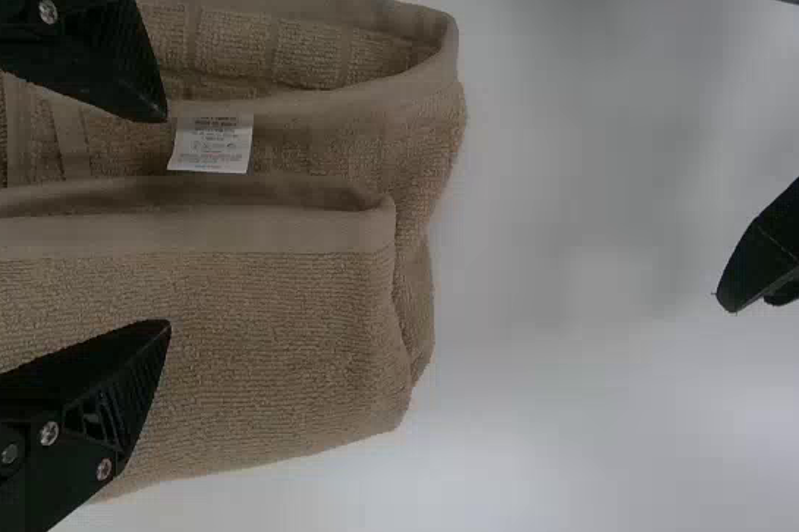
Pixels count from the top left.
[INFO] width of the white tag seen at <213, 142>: 29 millimeters
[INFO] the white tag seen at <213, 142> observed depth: 224 millimeters
